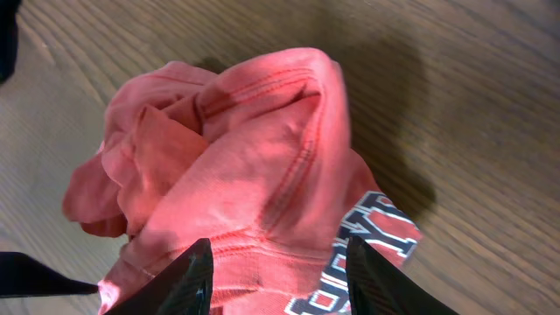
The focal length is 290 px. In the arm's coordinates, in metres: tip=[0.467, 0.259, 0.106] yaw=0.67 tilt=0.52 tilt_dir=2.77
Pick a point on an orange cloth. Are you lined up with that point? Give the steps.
Orange cloth: at (226, 165)
Spot straight below the gripper: (289, 245)
Error right in the picture ≈ -0.028 m
Error up in the picture ≈ 0.031 m
Picture right, in the arm's axes = (cos(yaw), sin(yaw)) = (cos(0.67), sin(0.67)) = (0.784, 0.621)
Picture up, in the arm's axes = (-sin(yaw), cos(yaw)) = (-0.621, 0.784)
Move = error right × picture right + error up × picture up = -0.028 × (0.784, 0.621) + 0.031 × (-0.621, 0.784) = (-0.041, 0.007) m
Target = tip + move = (0.467, 0.259) + (-0.041, 0.007) = (0.426, 0.266) m
Length of the move = √((-0.041)² + 0.007²) = 0.042 m
Lined up (within 0.02 m)? 0.042 ≥ 0.02, so no
